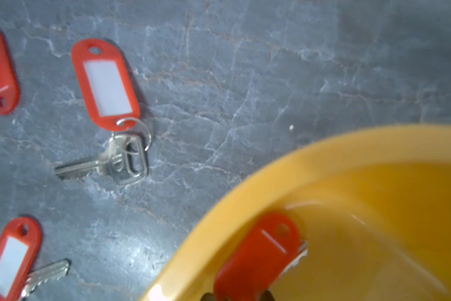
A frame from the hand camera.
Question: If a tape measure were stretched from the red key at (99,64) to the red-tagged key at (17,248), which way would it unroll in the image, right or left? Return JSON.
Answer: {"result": "left"}

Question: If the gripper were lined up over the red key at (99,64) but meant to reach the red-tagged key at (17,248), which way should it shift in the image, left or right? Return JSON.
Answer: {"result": "left"}

